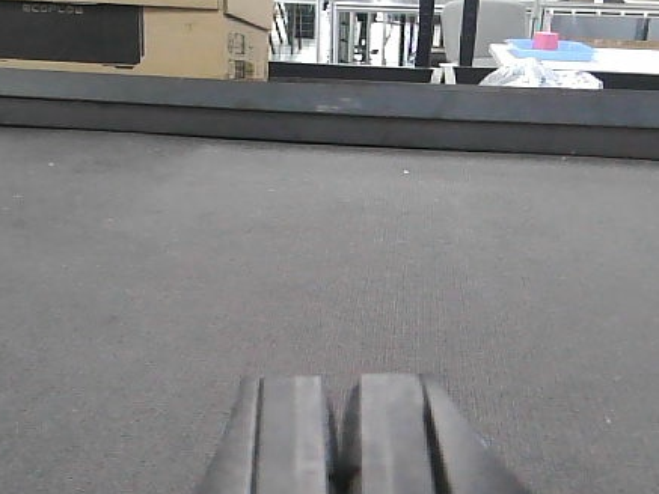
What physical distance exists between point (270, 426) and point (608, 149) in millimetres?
959

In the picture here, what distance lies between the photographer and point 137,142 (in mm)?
1042

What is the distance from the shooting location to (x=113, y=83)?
0.990m

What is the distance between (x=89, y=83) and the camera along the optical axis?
992mm

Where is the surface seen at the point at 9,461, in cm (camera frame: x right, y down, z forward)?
(-15.9, 10.7, 37.9)

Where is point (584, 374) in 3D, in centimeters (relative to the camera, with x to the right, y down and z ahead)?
(15.4, 7.7, 45.2)

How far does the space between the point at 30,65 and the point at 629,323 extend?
842mm

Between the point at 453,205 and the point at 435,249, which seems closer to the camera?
the point at 435,249

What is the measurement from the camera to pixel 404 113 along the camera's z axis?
981 millimetres

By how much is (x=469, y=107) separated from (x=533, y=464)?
2.183 feet

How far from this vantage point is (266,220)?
0.720 metres

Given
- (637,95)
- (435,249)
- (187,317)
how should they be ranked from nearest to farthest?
(187,317), (435,249), (637,95)

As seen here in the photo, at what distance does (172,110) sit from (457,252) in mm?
530

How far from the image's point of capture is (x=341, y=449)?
0.310ft

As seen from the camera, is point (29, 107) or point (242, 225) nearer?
point (242, 225)

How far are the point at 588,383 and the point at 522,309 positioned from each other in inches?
4.02

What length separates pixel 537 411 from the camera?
16.34 inches

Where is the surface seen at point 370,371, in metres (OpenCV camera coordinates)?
(0.025, 0.076, 0.459)

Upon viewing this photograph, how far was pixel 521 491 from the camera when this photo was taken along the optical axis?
87 millimetres

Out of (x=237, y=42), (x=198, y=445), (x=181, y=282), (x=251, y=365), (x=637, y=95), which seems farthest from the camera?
(x=237, y=42)

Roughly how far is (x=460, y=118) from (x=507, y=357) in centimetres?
55.8

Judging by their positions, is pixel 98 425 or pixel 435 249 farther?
pixel 435 249

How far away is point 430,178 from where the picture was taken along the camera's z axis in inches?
33.32
